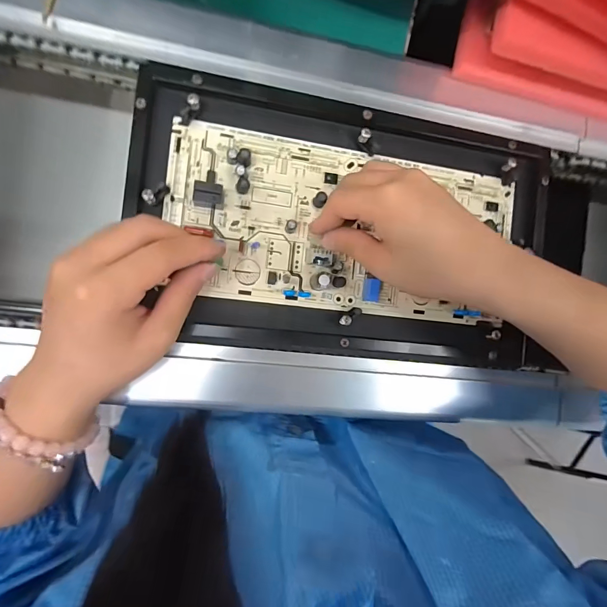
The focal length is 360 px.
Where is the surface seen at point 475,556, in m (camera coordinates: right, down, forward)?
(0.091, 0.134, 0.193)

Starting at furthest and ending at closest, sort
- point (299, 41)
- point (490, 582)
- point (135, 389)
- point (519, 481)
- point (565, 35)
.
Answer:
point (519, 481), point (135, 389), point (299, 41), point (565, 35), point (490, 582)

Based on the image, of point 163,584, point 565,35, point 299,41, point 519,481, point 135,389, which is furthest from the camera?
point 519,481

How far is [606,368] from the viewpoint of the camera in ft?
0.704

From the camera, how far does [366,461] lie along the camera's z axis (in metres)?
0.258

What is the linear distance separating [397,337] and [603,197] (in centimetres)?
34.3

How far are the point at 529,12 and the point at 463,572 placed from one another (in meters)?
0.347

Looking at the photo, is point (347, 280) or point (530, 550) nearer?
point (530, 550)

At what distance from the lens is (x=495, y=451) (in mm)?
1179

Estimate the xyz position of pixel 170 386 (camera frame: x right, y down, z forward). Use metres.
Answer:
(-0.187, 0.117, 0.512)

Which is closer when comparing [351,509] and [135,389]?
[351,509]

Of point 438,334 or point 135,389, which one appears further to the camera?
point 135,389

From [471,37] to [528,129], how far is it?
0.305 ft

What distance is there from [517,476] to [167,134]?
1.221 m

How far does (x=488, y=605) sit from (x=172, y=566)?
0.171 m

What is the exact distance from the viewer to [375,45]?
30.9 cm

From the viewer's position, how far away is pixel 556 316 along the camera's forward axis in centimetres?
20.6

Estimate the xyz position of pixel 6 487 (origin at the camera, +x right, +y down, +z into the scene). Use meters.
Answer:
(-0.181, 0.112, 0.222)

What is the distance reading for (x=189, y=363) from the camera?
20.62 inches

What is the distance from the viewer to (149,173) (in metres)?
0.266

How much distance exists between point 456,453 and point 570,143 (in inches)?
11.58

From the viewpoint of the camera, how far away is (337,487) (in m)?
0.236

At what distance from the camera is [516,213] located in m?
0.323
